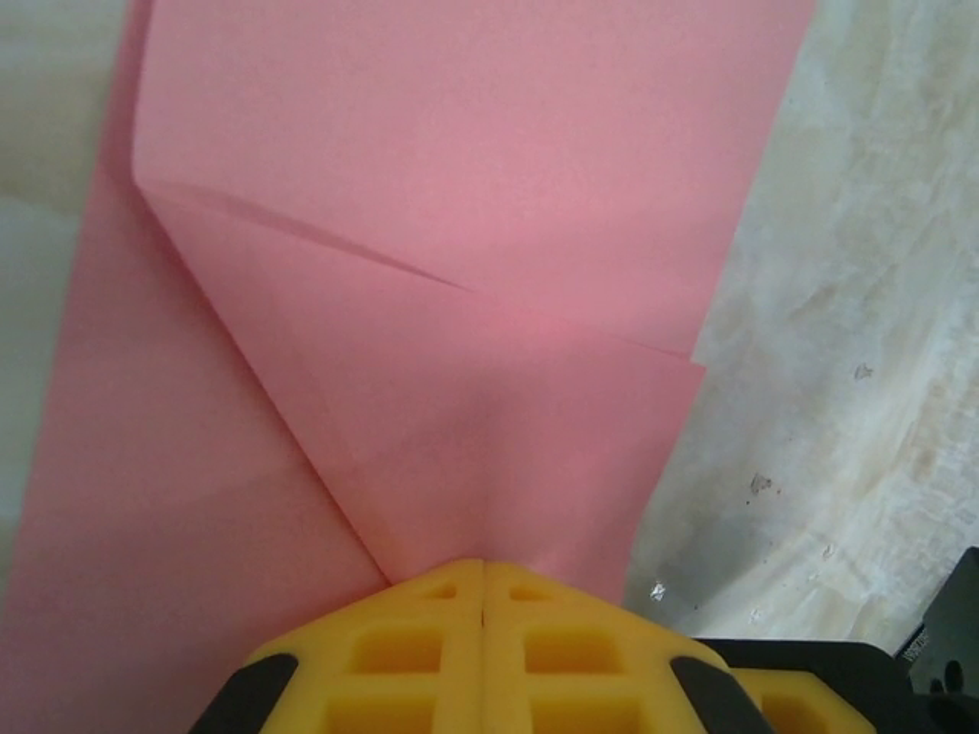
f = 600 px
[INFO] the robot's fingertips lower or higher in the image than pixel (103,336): lower
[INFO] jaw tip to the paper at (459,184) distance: 0.061 m
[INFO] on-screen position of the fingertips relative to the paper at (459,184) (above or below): below
